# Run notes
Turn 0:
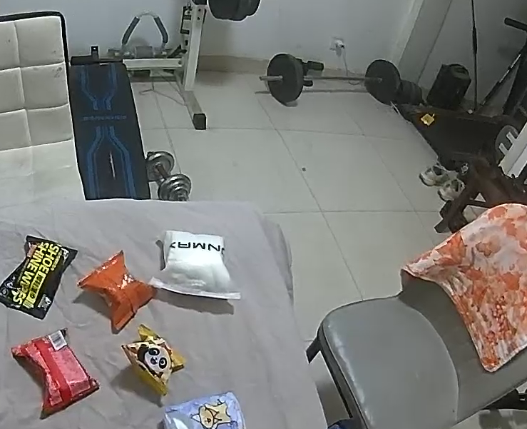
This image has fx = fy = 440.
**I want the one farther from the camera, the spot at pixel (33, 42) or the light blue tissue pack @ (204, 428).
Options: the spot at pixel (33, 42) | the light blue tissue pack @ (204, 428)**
the spot at pixel (33, 42)

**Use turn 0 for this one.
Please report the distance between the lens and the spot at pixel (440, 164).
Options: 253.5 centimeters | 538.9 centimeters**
253.5 centimeters

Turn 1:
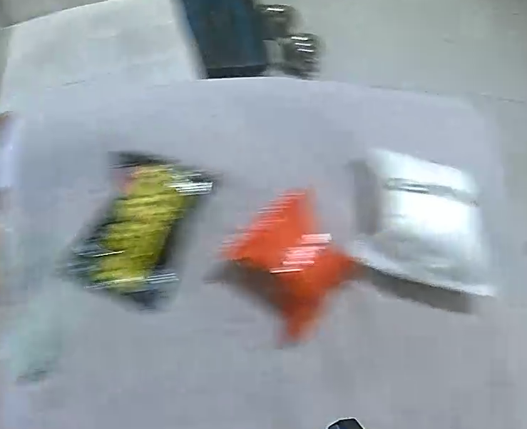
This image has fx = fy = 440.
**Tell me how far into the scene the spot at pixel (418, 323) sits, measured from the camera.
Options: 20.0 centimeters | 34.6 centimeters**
34.6 centimeters

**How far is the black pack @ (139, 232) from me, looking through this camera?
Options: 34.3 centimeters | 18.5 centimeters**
34.3 centimeters

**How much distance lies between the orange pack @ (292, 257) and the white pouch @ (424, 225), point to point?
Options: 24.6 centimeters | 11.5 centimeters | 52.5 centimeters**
11.5 centimeters

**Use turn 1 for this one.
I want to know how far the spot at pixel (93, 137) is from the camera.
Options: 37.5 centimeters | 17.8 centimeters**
37.5 centimeters

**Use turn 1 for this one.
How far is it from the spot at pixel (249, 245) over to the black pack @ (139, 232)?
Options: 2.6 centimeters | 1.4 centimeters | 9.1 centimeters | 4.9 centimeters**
9.1 centimeters

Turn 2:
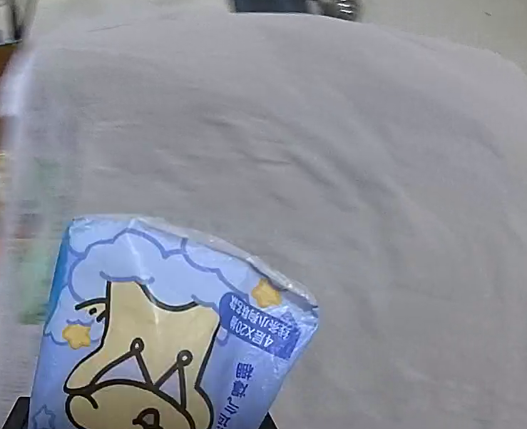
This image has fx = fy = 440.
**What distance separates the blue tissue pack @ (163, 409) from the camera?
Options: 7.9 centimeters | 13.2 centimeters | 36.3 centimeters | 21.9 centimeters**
7.9 centimeters

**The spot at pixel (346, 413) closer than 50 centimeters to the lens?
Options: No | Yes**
Yes

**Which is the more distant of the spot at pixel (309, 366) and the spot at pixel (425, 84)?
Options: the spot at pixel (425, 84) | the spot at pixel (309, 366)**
the spot at pixel (425, 84)

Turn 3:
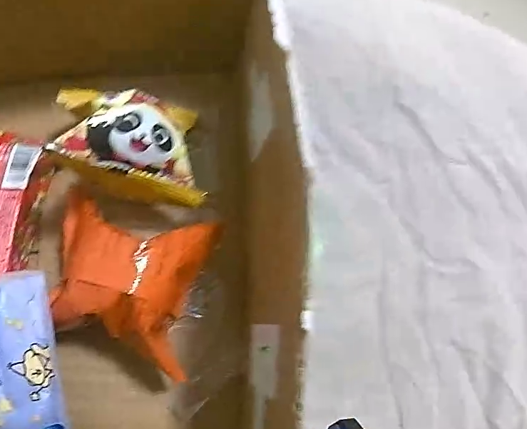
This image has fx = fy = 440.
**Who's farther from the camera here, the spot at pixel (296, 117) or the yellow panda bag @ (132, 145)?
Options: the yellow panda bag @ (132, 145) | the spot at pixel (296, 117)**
the yellow panda bag @ (132, 145)

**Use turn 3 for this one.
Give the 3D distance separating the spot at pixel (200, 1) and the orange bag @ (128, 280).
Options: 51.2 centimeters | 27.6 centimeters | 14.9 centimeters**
14.9 centimeters

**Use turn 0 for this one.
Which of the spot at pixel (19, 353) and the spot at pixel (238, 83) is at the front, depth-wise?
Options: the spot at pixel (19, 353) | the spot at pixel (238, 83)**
the spot at pixel (19, 353)

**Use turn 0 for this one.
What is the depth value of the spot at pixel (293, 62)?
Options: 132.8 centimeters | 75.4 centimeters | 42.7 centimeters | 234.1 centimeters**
234.1 centimeters

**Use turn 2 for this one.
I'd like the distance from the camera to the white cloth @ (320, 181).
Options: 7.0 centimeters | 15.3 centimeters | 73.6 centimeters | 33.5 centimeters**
33.5 centimeters

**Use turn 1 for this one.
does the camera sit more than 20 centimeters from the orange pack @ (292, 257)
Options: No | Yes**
Yes

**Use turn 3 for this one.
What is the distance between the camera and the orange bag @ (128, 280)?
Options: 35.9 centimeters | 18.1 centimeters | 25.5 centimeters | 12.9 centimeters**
18.1 centimeters

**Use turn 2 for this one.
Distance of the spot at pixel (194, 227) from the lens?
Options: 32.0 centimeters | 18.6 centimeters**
32.0 centimeters

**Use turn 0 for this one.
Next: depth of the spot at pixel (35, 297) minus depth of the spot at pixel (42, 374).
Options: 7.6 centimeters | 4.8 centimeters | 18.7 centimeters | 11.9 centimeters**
7.6 centimeters

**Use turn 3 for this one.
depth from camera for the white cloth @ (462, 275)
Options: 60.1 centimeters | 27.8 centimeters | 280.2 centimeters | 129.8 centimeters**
27.8 centimeters

